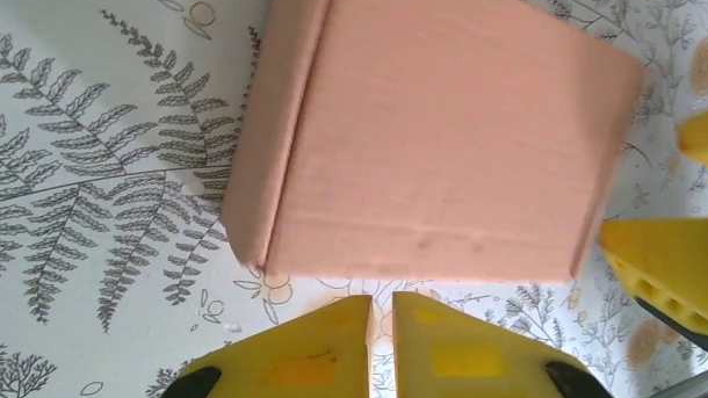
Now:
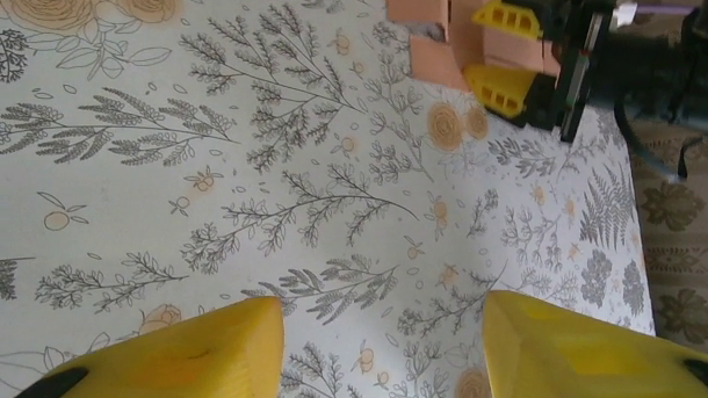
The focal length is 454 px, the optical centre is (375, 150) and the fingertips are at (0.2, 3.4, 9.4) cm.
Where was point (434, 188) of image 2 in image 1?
[675, 136]
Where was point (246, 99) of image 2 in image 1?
[539, 10]
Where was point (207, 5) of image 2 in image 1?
out of view
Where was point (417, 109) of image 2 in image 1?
[686, 43]
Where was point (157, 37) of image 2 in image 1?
out of view
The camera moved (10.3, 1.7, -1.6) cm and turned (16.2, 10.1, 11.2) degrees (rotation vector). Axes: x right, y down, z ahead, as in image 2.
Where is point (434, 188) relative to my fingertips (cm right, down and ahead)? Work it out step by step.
Match in image 1: (675, 136)
Lens distortion: small
With the camera's turn undone = (675, 136) rotated by (-16.2, -10.1, -11.2) degrees = (579, 214)
Parallax in x = 579 - 434 = 145 px
Pixels from centre = 579 - 375 = 204 px
Depth = (focal length * move right - pixels from centre * move ahead) / parallax = (454 * 10.3 - 204 * (-1.6)) / 145 = (4676.2 - (-326.4)) / 145 = 5002.6 / 145 = 34.5 cm
Right of the camera = (x - centre x) * depth / focal length = (434 - 375) * 34.5 / 454 = 4.5 cm
Down from the camera = (y - centre y) * depth / focal length = (188 - 150) * 34.5 / 454 = 2.9 cm
From the fingertips = (right, down, depth) - fingertips = (4.5, 2.9, 34.5) - (0.2, 3.4, 9.4) = (4.3, -0.5, 25.1) cm
Between the fingers? no
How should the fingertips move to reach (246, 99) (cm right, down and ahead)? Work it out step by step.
Match in image 1: (539, 10)
Lens distortion: small
With the camera's turn undone = (539, 10) rotated by (-16.2, -10.1, -11.2) degrees = (432, 126)
Parallax in x = 432 - 246 = 186 px
Pixels from centre = 432 - 375 = 57 px
Depth = (focal length * move right - pixels from centre * move ahead) / parallax = (454 * 10.3 - 57 * (-1.6)) / 186 = (4676.2 - (-91.2)) / 186 = 4767.4 / 186 = 25.6 cm
Right of the camera = (x - centre x) * depth / focal length = (246 - 375) * 25.6 / 454 = -7.3 cm
Down from the camera = (y - centre y) * depth / focal length = (99 - 150) * 25.6 / 454 = -2.9 cm
From the fingertips = (right, down, depth) - fingertips = (-7.3, -2.9, 25.6) - (0.2, 3.4, 9.4) = (-7.5, -6.3, 16.2) cm
Between the fingers? no
